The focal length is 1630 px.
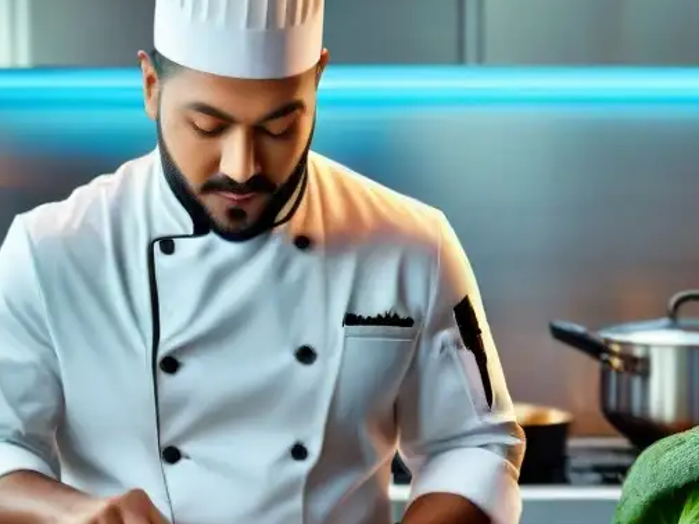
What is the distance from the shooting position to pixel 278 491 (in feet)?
7.24

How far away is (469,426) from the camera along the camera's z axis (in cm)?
224

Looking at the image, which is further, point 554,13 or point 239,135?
point 554,13

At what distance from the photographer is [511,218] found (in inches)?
157

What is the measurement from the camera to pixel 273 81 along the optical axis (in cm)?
196

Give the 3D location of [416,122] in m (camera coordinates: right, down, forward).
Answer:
(0.16, -0.33, 3.96)

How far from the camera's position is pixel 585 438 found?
397 cm

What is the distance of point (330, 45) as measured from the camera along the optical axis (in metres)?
3.67

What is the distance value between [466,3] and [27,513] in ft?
6.79

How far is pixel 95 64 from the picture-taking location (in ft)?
11.9

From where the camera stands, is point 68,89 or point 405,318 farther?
point 68,89

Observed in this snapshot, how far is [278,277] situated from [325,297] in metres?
0.07

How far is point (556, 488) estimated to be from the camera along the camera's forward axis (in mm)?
3280

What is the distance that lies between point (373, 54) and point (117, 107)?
0.66m

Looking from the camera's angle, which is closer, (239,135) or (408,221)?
(239,135)

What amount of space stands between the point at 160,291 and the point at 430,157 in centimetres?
185

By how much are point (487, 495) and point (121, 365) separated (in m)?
0.53

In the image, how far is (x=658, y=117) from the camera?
399 centimetres

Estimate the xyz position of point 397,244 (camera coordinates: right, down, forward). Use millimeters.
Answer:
(66, -24, 2288)

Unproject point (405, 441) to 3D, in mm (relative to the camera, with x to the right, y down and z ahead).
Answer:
(81, 259, 2346)

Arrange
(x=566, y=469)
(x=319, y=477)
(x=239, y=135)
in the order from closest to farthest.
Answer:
(x=239, y=135)
(x=319, y=477)
(x=566, y=469)

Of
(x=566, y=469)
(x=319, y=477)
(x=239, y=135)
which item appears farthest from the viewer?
(x=566, y=469)

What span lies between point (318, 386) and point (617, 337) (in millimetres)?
1372
